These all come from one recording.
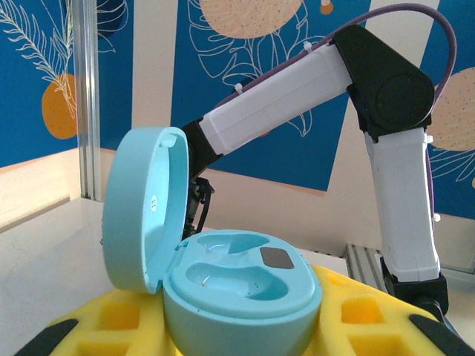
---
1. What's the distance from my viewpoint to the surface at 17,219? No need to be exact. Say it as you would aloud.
twenty-five inches
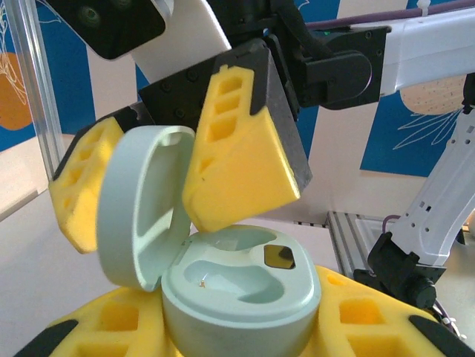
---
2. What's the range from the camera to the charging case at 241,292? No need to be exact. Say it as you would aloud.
three inches
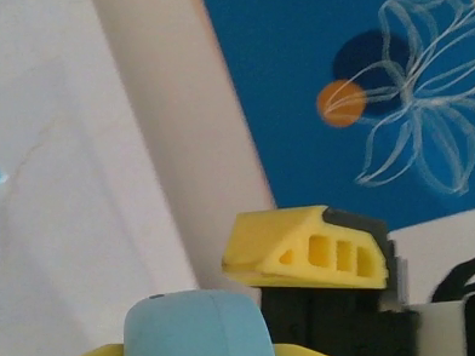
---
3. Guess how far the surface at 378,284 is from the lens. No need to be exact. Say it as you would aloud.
seven inches
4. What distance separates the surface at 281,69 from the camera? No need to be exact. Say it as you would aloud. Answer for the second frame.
six inches
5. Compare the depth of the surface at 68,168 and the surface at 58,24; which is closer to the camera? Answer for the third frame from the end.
the surface at 58,24
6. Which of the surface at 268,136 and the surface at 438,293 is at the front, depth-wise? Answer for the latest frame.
the surface at 438,293
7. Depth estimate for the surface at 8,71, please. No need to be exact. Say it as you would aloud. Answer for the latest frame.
seventeen inches
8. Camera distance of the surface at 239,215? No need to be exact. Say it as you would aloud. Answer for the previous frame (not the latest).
three inches
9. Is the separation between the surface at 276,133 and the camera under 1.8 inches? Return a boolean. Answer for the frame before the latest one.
false
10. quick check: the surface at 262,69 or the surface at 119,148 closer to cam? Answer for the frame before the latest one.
the surface at 119,148
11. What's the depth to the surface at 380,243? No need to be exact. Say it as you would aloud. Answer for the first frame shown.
twenty-eight inches
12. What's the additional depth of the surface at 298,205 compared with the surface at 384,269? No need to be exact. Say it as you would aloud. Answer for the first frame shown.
thirteen inches
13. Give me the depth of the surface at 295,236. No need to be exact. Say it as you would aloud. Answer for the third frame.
six inches
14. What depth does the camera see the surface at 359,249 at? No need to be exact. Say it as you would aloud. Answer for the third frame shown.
seven inches
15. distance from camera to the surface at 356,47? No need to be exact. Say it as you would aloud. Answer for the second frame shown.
eight inches
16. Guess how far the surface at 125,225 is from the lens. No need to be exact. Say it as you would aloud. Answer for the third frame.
twenty-one inches
